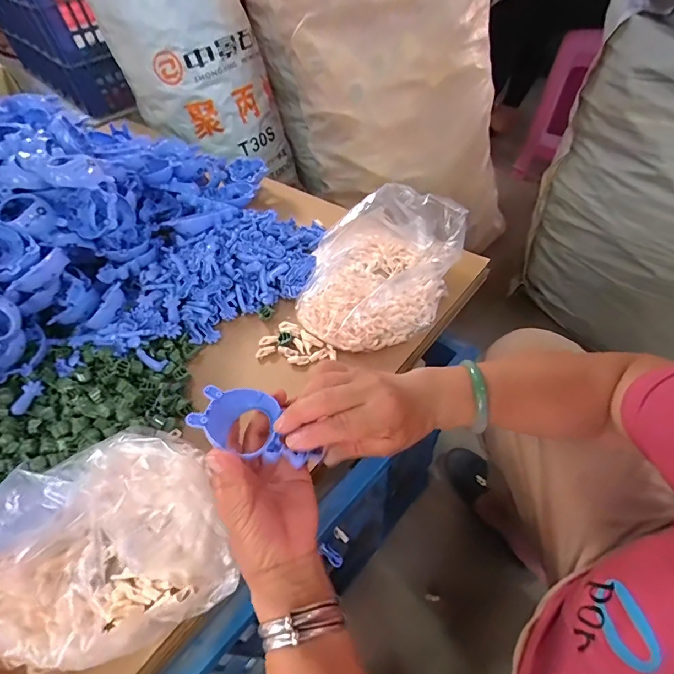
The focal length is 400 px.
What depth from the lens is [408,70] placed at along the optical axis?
0.78m

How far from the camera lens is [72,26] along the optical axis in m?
0.98

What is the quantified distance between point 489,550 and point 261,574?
0.59 m

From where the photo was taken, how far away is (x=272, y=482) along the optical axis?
0.33m

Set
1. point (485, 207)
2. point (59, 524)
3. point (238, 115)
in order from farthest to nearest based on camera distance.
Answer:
point (485, 207), point (238, 115), point (59, 524)

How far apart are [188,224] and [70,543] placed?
418 mm

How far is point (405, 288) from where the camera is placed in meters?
0.52

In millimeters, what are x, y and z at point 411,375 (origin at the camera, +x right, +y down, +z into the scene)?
(65, 34, 353)

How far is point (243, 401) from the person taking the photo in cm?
33.3

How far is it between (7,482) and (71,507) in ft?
0.22

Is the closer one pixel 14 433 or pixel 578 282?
pixel 14 433

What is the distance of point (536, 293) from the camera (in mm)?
1012

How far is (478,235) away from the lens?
1.22 metres

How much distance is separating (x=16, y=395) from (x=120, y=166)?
31.4 centimetres

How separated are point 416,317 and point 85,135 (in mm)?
528

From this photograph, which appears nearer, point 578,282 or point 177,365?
point 177,365

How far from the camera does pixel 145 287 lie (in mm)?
507

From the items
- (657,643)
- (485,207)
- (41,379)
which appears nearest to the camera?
(657,643)

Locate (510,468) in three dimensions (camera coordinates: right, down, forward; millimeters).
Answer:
(204, 155, 474)

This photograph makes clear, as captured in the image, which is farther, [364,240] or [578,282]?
[578,282]

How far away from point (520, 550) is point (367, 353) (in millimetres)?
479

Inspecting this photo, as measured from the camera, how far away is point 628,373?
1.181 feet

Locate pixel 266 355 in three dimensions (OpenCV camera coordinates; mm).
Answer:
(-86, 22, 489)
